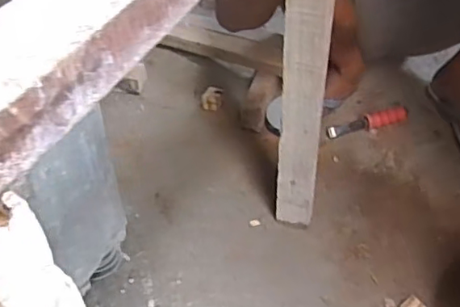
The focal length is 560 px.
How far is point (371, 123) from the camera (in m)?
1.118
